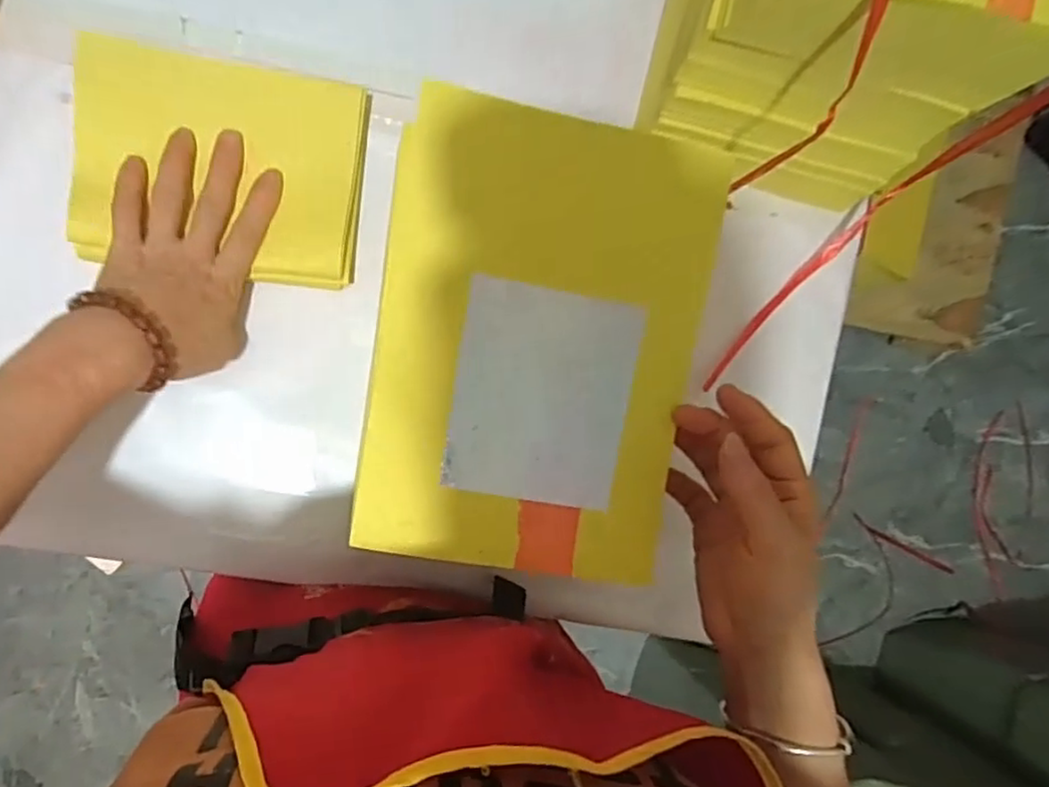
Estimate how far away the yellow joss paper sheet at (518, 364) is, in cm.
33.5
